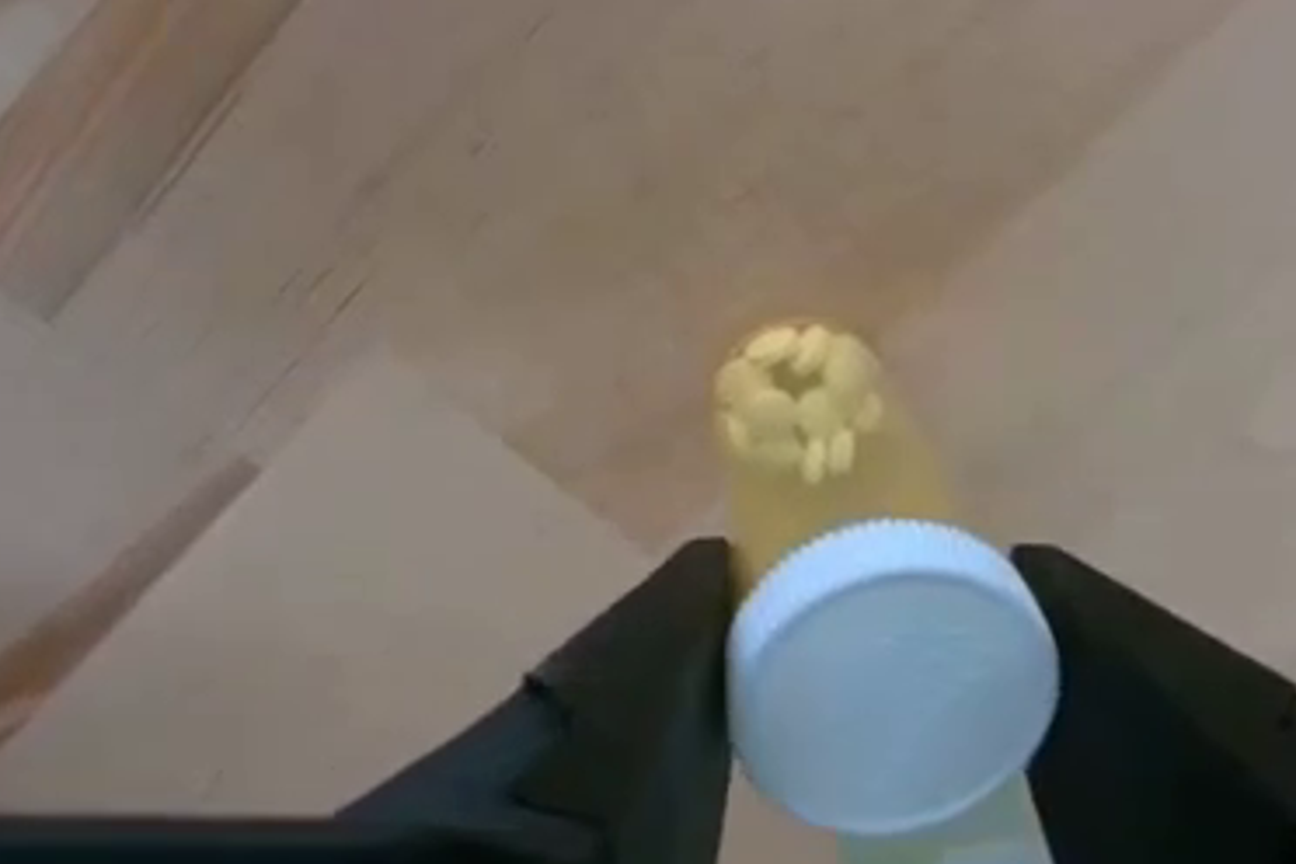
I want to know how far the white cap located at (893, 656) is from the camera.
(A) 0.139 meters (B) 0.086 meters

(B) 0.086 meters

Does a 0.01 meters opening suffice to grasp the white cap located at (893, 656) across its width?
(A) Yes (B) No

(B) No

